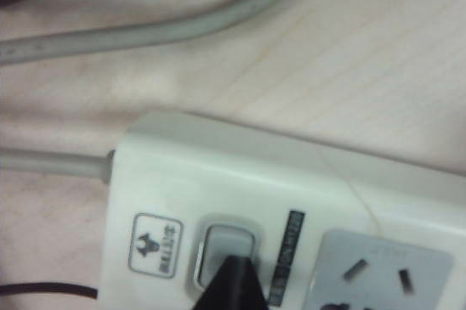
[request] Which way is the button at (224, 256) from the hand, and how far along each of the hand's axes?
[reply] My fingers reach the button at (224, 256) once I move 3 mm to the left, 3 mm up and 0 mm forward.
